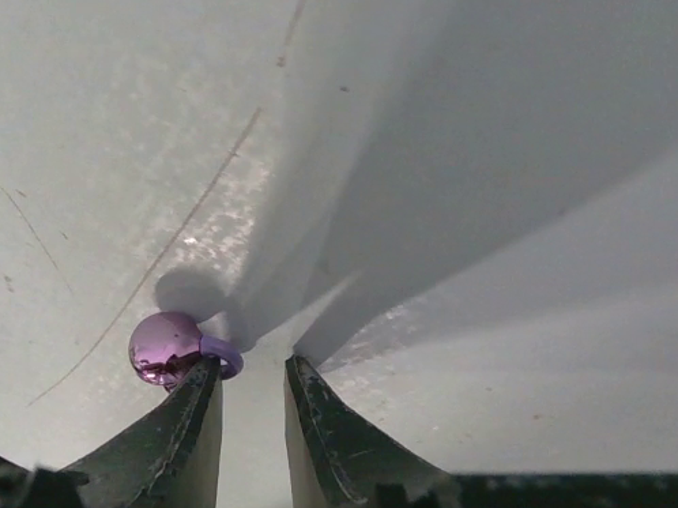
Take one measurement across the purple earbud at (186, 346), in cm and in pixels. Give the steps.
Physical span ≈ 2.3 cm
Edge pixels: (131, 358), (220, 340)
Apparent span = √((220 - 131)² + (358 - 340)²) = 91 px
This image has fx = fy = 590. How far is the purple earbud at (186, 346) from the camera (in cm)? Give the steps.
Distance from the camera = focal length · physical span / apparent span = 590 · 2.3 / 91 = 14.9 cm
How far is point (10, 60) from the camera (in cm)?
10.2
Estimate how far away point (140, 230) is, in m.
0.13
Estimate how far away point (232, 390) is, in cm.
17.0
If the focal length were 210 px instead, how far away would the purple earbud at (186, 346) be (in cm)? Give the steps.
Distance from the camera = focal length · physical span / apparent span = 210 · 2.3 / 91 = 5.3 cm
